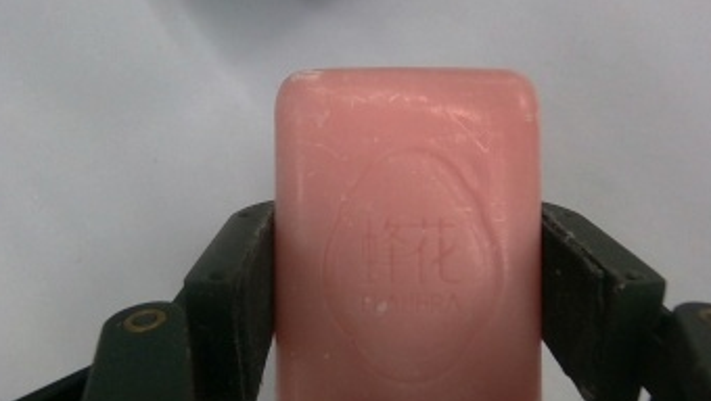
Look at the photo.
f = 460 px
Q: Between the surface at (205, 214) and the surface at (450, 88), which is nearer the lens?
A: surface at (450, 88)
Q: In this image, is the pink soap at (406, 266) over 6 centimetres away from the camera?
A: Yep.
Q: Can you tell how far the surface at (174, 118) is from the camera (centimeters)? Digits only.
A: 15.8
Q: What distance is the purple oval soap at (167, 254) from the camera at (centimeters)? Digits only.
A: Not found.
